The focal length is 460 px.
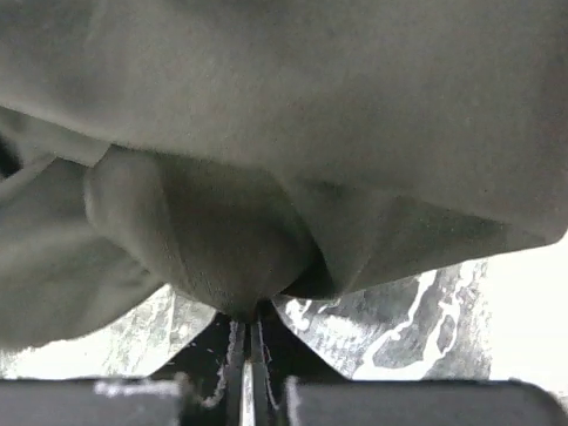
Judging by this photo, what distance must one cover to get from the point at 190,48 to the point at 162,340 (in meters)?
0.109

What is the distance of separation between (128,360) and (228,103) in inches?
4.67

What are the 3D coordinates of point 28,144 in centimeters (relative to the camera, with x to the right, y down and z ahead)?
(-7.6, -2.0, 13.3)

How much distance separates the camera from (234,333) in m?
0.102

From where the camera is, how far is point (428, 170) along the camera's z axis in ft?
0.350

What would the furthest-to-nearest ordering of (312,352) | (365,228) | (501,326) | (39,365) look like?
(39,365)
(501,326)
(365,228)
(312,352)

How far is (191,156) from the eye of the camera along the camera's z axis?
102 millimetres

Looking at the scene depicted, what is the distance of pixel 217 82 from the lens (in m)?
0.096

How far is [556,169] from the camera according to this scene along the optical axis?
0.370ft

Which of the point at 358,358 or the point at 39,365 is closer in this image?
the point at 358,358

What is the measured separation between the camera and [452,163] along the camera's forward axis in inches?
4.20

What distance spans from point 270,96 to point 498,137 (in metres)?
0.052

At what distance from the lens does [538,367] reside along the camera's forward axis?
14.3cm

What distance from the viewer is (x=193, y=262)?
11.3 cm

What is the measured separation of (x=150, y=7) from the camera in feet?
0.316

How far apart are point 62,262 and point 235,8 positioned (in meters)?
0.084

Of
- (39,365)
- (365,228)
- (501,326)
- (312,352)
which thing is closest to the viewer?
(312,352)

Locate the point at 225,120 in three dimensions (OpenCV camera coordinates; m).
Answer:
(-0.012, -0.019, 0.097)

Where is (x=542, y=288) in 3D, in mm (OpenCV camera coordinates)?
(74, 22, 135)

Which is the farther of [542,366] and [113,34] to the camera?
[542,366]

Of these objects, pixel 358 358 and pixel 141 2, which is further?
pixel 358 358
